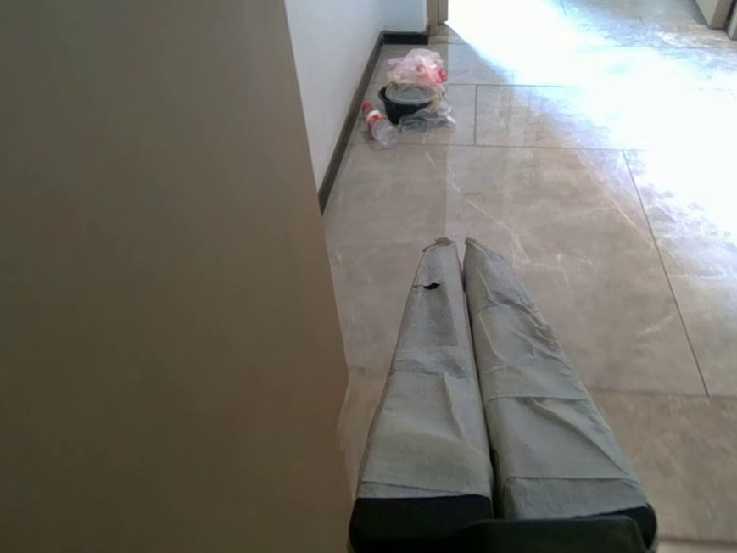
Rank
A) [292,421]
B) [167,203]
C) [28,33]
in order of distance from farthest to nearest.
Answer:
1. [292,421]
2. [167,203]
3. [28,33]

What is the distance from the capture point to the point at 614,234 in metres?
1.198

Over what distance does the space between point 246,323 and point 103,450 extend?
15.9 cm

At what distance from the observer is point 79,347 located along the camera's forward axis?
0.207 meters

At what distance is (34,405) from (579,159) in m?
1.463

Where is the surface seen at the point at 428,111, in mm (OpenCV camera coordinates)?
(177, -475, 1593)

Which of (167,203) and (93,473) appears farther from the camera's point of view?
(167,203)

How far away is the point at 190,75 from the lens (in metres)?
0.286

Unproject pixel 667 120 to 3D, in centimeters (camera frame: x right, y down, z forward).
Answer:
(88.1, -45.8, 156.3)

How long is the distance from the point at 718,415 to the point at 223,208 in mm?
867

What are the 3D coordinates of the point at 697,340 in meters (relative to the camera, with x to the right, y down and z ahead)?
(0.600, 0.116, 0.958)

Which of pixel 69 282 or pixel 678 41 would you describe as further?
pixel 678 41

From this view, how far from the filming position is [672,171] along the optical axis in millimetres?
1365

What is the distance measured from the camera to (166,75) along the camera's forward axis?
0.263 meters

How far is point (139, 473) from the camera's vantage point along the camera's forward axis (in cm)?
24.7

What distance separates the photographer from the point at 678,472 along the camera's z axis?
78.1 centimetres

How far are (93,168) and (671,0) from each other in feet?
9.390

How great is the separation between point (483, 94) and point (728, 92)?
0.777 m

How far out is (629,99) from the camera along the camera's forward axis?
1680 millimetres

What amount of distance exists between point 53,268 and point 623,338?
977 mm

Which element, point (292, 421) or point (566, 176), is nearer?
point (292, 421)

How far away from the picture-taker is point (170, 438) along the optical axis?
0.897ft

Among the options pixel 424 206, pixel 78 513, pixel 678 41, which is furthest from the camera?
pixel 678 41
